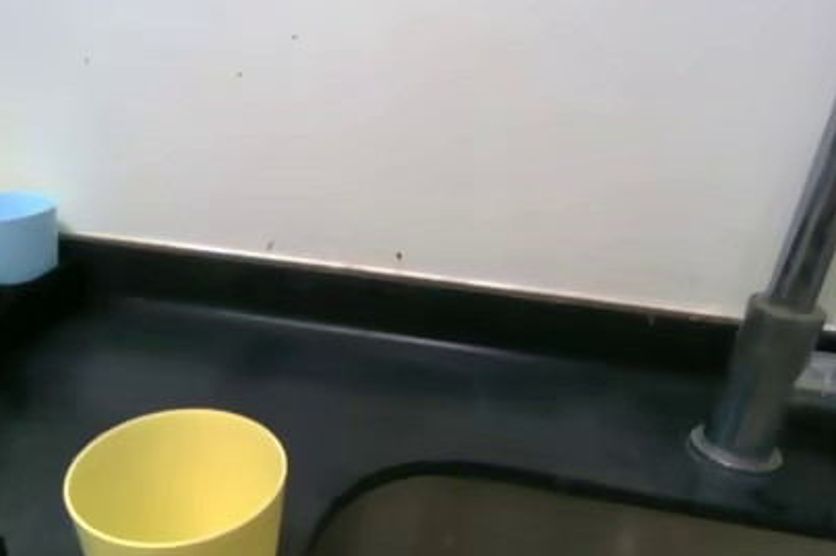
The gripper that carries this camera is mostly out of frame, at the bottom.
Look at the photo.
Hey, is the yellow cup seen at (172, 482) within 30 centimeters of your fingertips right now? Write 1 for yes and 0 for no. 1
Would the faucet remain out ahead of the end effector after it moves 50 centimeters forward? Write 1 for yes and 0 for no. 0
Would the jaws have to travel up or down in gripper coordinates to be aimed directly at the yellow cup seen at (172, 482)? down
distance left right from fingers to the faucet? 22.9 centimeters to the right
